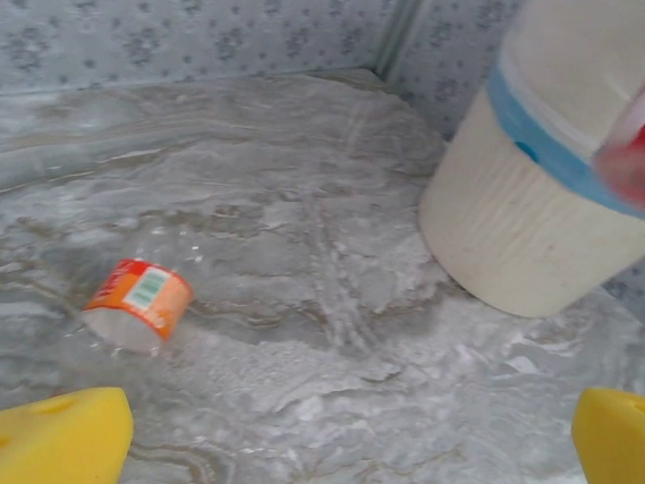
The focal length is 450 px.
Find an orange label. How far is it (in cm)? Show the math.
Position in the image: (141, 288)
Edges: (106, 282), (184, 311)
Size in the image = sqrt((184 - 106)^2 + (311 - 282)^2) = 83 px
Real size: about 5.5 cm
Distance from the camera = focal length * real size / size in the image = 450 * 5.5 / 83 = 29.8 cm
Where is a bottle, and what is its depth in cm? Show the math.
Position in the image: (136, 311)
Edges: (118, 264), (184, 310)
Size in the image = sqrt((184 - 118)^2 + (310 - 264)^2) = 80 px
Real size: about 5.5 cm
Distance from the camera = focal length * real size / size in the image = 450 * 5.5 / 80 = 30.9 cm
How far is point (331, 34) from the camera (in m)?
0.693
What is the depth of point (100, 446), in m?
0.084
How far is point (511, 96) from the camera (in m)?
0.383
